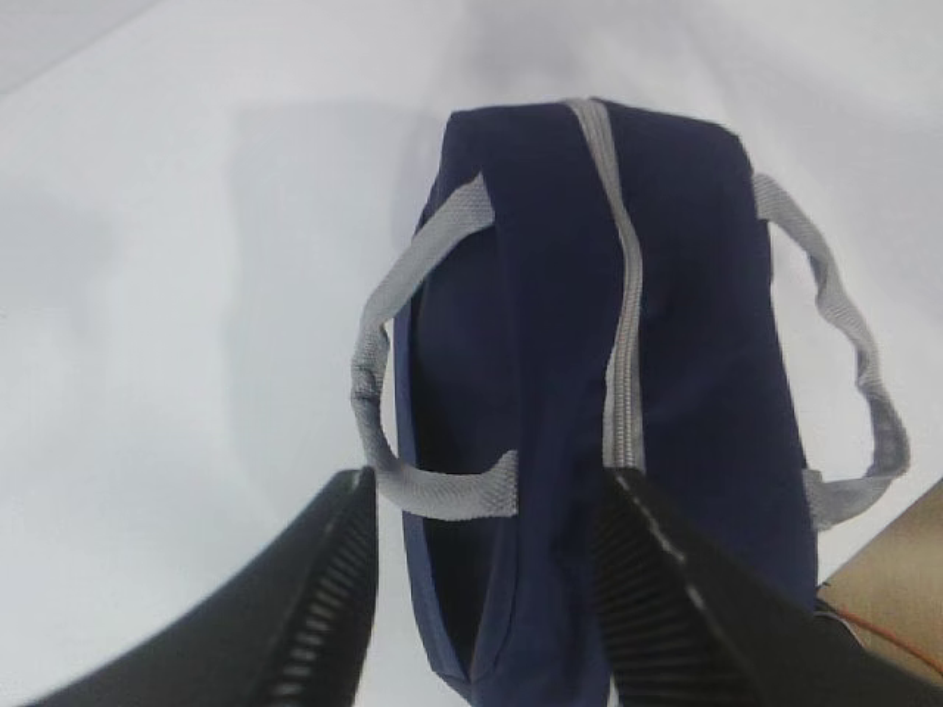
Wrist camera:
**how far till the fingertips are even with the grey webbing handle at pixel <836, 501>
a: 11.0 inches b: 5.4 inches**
b

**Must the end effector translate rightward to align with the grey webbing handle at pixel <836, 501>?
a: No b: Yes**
b

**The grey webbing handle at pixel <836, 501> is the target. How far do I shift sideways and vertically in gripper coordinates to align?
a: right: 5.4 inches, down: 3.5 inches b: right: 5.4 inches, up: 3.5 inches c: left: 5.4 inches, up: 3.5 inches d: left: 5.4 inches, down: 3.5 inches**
a

